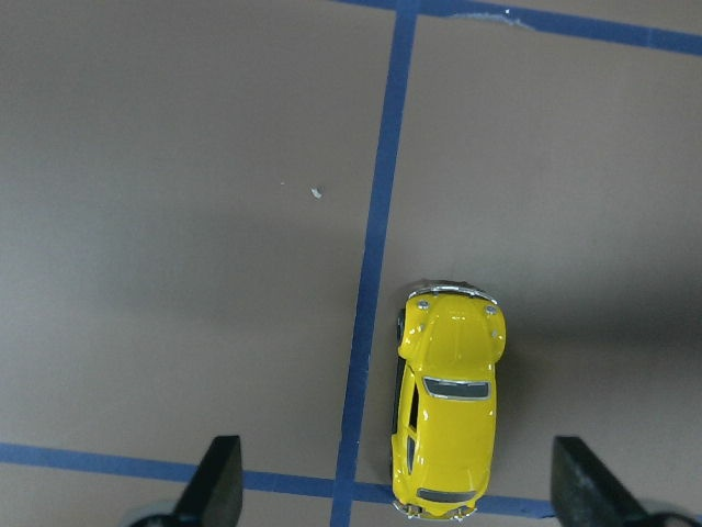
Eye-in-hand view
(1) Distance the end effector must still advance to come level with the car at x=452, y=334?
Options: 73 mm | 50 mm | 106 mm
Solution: 50 mm
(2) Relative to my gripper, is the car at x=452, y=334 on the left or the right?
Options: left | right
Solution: right
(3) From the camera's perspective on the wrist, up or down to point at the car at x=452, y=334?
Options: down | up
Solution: up
